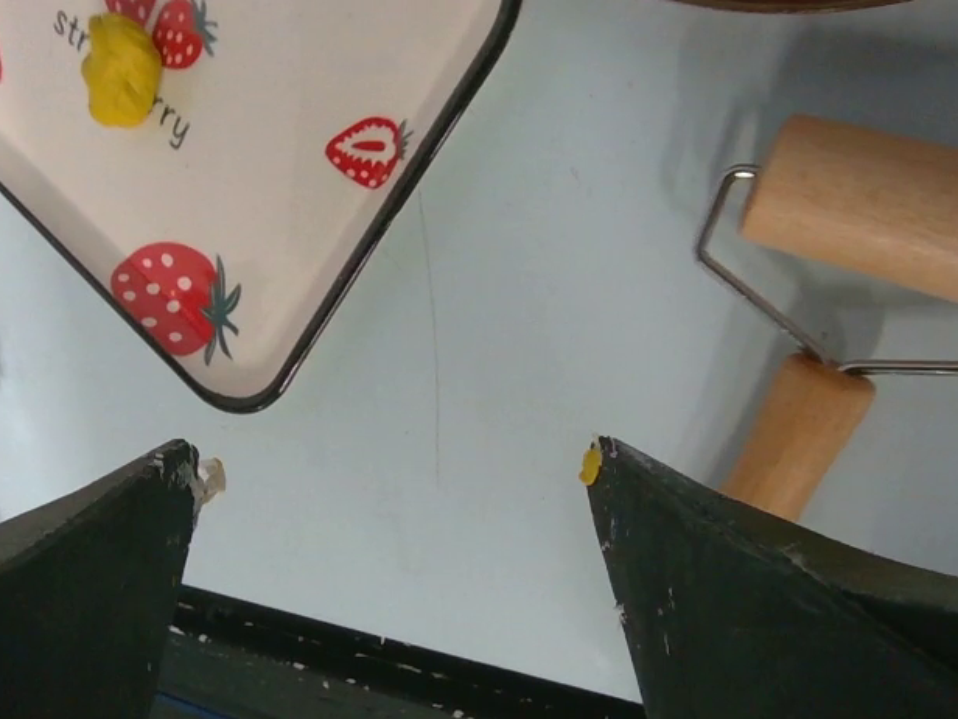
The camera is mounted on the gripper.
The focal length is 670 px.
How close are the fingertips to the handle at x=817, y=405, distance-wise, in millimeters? around 158 mm
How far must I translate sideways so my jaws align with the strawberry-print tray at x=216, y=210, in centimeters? left 9.1 cm
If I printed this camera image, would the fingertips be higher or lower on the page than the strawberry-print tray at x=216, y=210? lower
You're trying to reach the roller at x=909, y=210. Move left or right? right
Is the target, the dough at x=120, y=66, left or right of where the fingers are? left
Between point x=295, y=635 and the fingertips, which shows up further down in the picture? point x=295, y=635
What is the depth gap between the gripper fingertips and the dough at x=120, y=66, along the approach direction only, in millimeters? around 235 mm
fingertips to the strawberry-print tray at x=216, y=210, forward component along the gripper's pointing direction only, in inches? around 7.9 in
